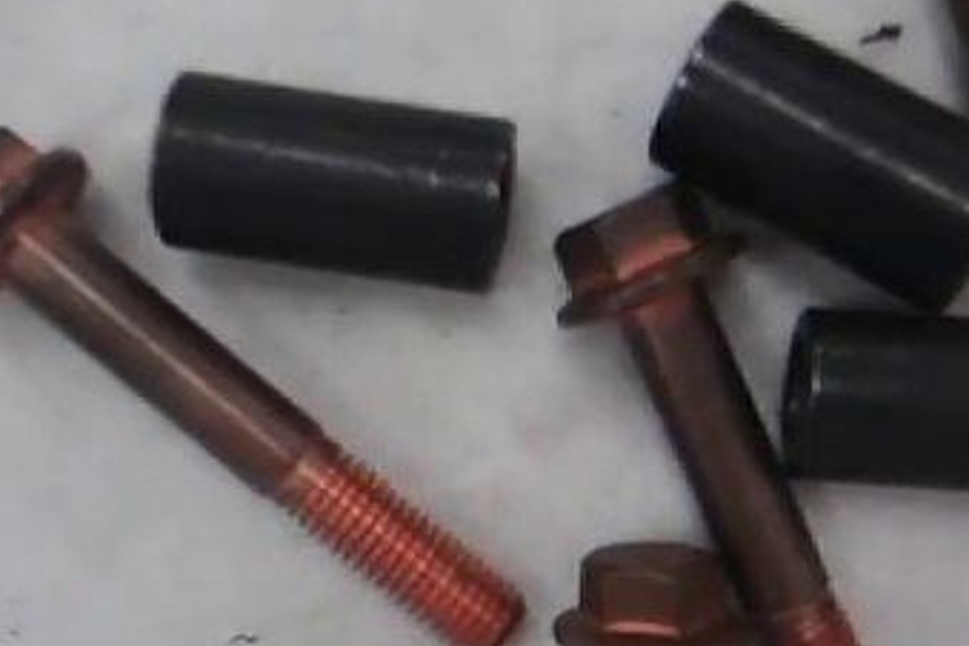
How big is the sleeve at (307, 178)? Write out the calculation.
Physical span ≈ 3.5 cm
Edges: (152, 154), (511, 210)
Apparent span = √((511 - 152)² + (210 - 154)²) = 363 px
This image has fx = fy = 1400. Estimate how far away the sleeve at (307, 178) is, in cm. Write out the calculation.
Depth = focal length × physical span / apparent span = 1400 × 3.5 / 363 = 13.5 cm
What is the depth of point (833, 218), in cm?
14.5
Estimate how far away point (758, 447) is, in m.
0.150
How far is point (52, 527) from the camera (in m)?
0.163
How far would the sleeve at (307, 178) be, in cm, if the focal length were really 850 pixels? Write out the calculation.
Depth = focal length × physical span / apparent span = 850 × 3.5 / 363 = 8.2 cm
